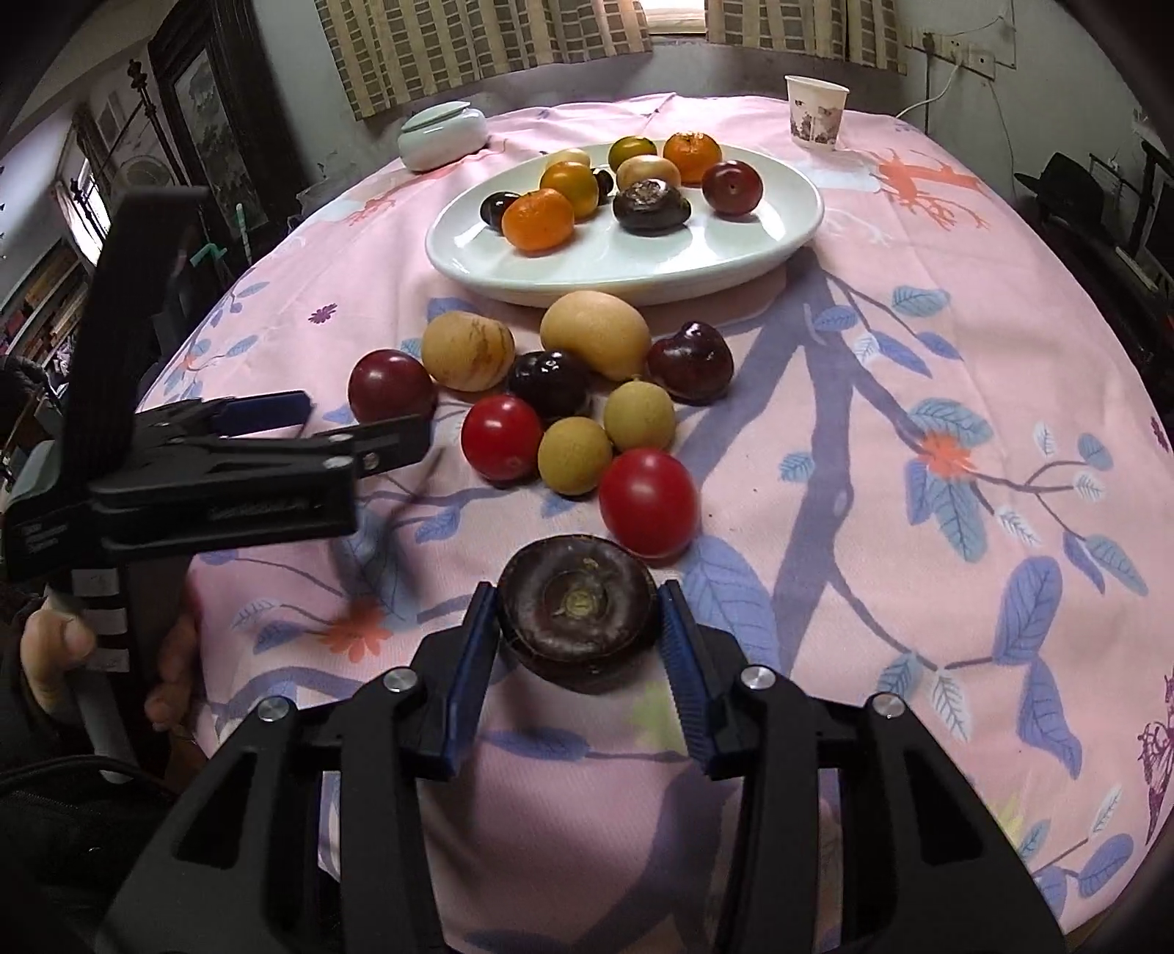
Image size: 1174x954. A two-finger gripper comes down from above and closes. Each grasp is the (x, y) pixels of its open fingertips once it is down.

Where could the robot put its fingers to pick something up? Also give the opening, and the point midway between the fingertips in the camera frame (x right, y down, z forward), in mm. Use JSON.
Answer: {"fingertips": [[564, 502], [729, 490]], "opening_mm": 50, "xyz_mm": [20, 5, 135]}

